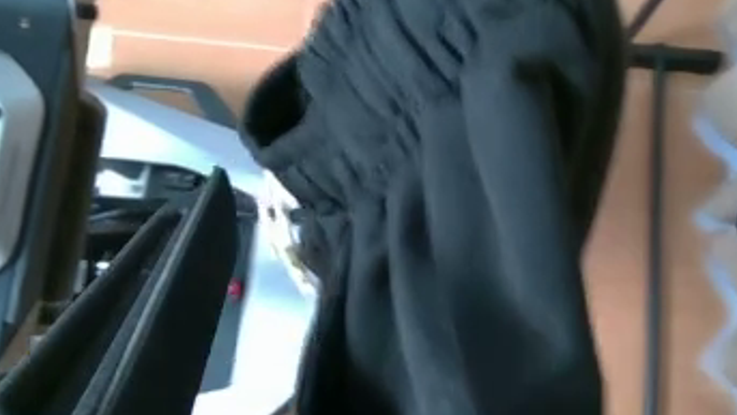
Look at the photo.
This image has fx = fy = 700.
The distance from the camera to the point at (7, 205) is 42.3cm.
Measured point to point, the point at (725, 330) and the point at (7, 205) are 119.6cm apart.
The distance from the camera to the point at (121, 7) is 135.3cm.
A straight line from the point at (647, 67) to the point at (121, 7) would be 100.8cm long.
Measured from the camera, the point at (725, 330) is 121.4cm away.
